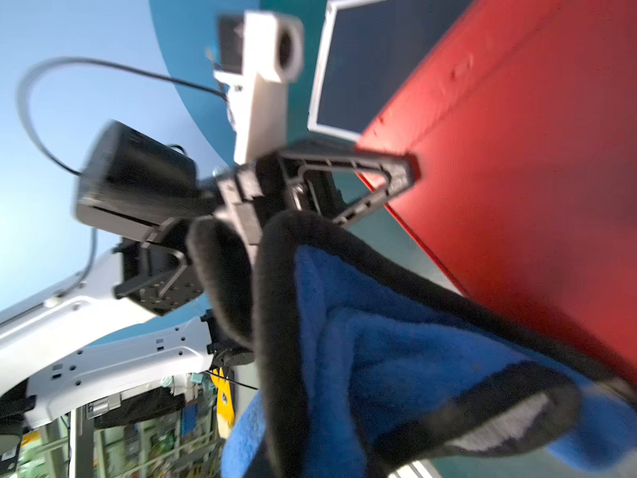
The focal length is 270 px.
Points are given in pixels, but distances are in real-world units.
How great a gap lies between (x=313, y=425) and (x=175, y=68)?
0.639 m

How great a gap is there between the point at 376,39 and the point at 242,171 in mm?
251

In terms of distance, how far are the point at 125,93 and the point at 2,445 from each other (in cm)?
50.3

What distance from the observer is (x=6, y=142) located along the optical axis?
421mm

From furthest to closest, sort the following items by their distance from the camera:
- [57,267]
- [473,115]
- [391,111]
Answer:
[57,267] > [391,111] > [473,115]

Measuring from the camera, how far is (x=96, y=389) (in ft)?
1.070

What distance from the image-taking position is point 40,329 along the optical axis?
0.766 ft

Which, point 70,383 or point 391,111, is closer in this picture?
point 391,111

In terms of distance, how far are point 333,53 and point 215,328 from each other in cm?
40.7

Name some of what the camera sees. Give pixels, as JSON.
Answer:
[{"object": "red drawing tablet", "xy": [545, 165]}]

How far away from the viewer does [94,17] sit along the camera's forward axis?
0.421 m

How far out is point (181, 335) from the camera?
385mm

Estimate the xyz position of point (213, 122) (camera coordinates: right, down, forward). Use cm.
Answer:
(-23.9, -24.7, 58.6)

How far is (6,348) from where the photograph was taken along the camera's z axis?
22.9cm

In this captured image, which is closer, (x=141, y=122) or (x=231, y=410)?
(x=141, y=122)

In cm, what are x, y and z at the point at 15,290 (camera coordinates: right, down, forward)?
(-59.7, 9.4, 50.8)

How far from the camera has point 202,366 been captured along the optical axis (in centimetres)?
39.3

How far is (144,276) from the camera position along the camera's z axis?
0.754 ft
